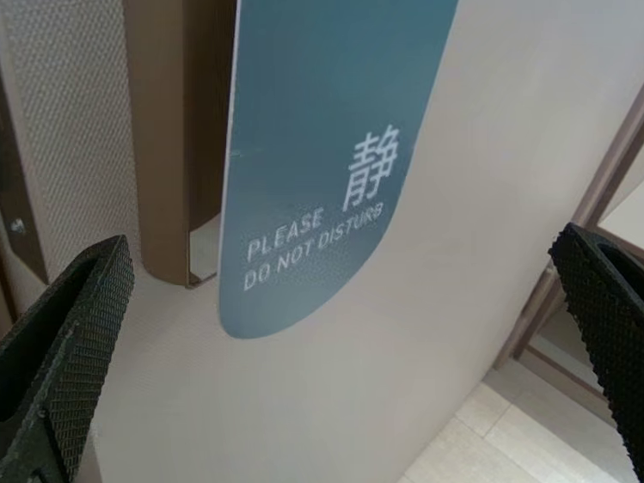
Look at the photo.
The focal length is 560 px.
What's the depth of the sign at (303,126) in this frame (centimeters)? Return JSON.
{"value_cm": 15.4}
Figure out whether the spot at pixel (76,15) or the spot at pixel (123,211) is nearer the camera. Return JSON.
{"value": "spot at pixel (76,15)"}
